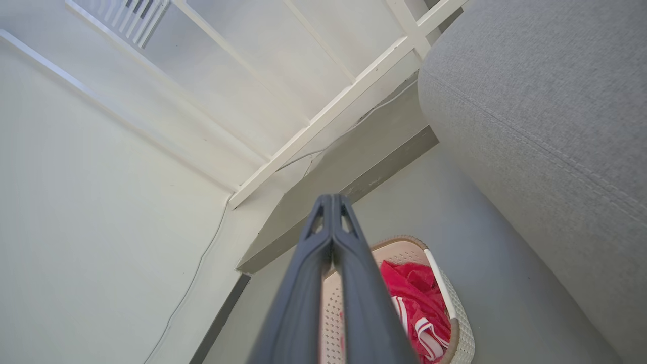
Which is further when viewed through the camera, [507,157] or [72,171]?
[72,171]

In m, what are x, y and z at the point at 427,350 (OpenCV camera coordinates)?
(0.160, 0.261, 0.372)

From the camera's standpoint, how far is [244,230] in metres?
1.005

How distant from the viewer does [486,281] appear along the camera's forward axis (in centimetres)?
42.9

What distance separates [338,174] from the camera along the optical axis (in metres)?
0.863

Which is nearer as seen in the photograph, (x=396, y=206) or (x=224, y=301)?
(x=396, y=206)

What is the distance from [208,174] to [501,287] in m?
0.895

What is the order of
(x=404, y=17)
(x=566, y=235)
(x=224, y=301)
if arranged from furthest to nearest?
(x=224, y=301) → (x=404, y=17) → (x=566, y=235)

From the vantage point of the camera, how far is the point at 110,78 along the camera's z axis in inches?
29.58

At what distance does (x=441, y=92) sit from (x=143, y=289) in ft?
3.349

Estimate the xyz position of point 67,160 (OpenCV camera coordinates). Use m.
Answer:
(-0.751, -0.060, 0.689)

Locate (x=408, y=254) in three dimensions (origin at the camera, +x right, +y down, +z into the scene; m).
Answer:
(0.159, 0.138, 0.466)

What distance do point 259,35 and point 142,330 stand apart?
1.076 m

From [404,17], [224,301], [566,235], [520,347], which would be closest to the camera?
[566,235]

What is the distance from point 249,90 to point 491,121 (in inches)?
34.24

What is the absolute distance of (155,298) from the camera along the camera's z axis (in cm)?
82.6

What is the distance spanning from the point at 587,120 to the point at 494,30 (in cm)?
17.4

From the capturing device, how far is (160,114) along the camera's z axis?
2.721ft

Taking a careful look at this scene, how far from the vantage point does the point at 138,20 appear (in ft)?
2.320

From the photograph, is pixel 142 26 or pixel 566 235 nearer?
pixel 566 235

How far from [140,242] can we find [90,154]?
0.310 metres

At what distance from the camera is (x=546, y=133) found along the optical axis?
190 mm

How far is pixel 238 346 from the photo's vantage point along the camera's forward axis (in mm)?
817
